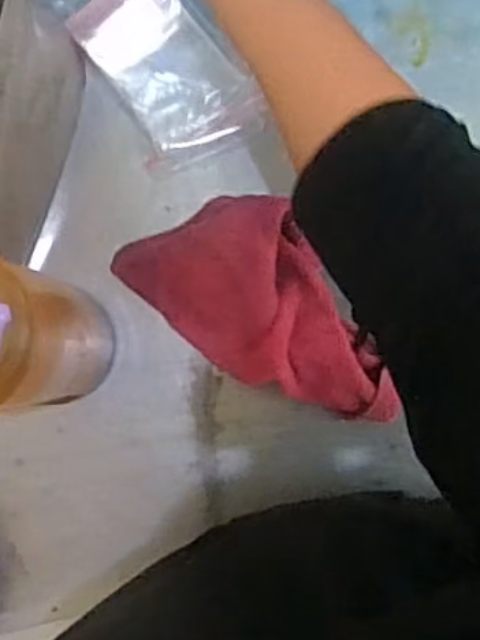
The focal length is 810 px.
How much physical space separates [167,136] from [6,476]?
25.9 cm

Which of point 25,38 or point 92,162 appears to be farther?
point 92,162

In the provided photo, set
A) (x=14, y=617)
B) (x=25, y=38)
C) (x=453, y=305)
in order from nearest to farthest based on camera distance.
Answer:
(x=453, y=305) → (x=25, y=38) → (x=14, y=617)

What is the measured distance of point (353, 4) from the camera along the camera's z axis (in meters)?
0.585

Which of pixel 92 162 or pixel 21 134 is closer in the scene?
pixel 21 134

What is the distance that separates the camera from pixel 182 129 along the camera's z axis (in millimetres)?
561

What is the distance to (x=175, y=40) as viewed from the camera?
22.54 inches

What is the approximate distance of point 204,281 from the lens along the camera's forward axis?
0.527 meters

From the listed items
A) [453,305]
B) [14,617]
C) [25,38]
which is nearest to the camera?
[453,305]

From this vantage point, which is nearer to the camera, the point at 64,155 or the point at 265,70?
the point at 265,70

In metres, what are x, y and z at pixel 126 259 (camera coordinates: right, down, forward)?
(-0.076, -0.040, 0.553)

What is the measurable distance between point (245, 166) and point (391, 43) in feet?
0.439

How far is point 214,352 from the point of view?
54.1 centimetres

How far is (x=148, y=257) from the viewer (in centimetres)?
54.2

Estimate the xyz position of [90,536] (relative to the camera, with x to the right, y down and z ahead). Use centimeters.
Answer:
(-10.3, 15.0, 56.2)

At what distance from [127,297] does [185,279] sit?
5.7cm

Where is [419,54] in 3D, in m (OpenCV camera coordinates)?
(0.125, -0.185, 0.573)

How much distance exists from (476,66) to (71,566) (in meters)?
0.445

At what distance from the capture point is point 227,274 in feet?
1.705

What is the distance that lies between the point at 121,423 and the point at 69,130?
0.205 m

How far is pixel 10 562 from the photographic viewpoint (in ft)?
1.858

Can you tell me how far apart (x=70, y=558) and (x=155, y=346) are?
0.158 meters

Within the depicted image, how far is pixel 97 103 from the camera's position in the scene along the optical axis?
1.906ft
